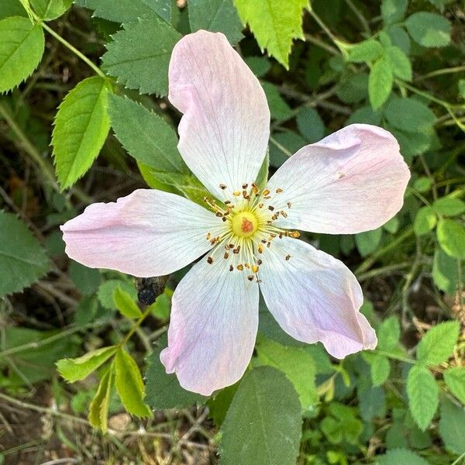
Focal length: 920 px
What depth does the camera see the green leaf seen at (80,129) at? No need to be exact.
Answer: About 145 mm.
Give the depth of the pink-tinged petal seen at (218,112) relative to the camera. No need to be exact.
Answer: Somewhere near 134 mm.
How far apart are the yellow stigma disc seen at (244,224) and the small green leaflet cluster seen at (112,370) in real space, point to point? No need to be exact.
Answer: I'd say 34 mm.
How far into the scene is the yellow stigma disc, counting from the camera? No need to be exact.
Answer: Roughly 147 mm.
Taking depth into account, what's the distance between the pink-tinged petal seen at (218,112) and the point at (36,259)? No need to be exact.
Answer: ~61 mm
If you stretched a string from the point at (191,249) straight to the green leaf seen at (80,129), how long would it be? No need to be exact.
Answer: Just about 26 mm.
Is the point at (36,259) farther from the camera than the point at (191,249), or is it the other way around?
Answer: Looks like the point at (36,259).
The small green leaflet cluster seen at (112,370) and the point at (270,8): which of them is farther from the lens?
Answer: The small green leaflet cluster seen at (112,370), I'd say.
